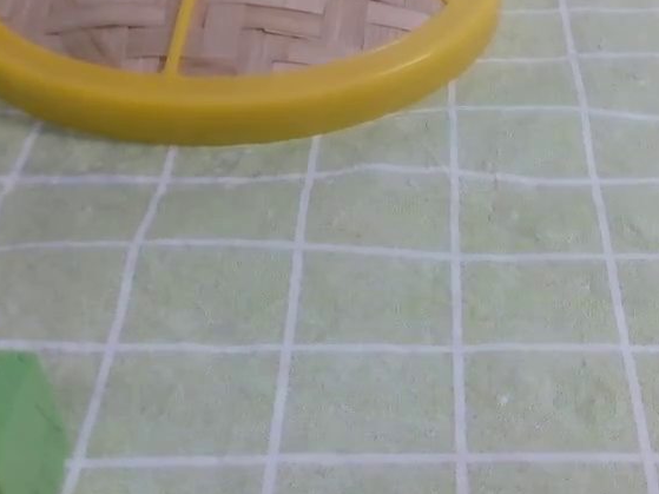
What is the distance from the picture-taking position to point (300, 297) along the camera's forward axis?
31.9 centimetres

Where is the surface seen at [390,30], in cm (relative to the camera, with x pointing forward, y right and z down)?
(40.4, 2.3, -8.0)

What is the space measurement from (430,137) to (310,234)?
6.6 centimetres

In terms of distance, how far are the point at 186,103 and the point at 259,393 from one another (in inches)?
4.94

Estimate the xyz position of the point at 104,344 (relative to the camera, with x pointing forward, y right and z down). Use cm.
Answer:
(30.9, -6.2, 2.8)

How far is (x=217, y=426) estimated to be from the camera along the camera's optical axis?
0.930 ft

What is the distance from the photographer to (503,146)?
37.3 cm

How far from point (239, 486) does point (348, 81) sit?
167 millimetres

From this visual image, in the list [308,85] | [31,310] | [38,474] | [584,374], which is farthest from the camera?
[308,85]

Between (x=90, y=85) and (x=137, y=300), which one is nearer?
(x=137, y=300)

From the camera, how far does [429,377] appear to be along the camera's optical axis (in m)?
0.292

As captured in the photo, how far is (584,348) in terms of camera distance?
29.7 centimetres

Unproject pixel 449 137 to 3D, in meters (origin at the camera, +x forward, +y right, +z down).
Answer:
(0.378, 0.042, -0.039)

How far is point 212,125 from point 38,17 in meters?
0.087

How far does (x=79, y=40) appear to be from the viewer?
40.2cm

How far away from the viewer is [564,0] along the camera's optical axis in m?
0.457

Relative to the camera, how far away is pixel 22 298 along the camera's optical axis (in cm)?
32.4

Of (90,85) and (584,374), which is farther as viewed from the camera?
(90,85)

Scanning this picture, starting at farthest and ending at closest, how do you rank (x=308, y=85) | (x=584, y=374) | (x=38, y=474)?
1. (x=308, y=85)
2. (x=584, y=374)
3. (x=38, y=474)

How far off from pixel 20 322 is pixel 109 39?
0.127 m

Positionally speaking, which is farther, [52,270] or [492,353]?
[52,270]

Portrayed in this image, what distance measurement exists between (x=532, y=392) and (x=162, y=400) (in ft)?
0.327

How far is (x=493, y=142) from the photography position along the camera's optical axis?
1.233ft
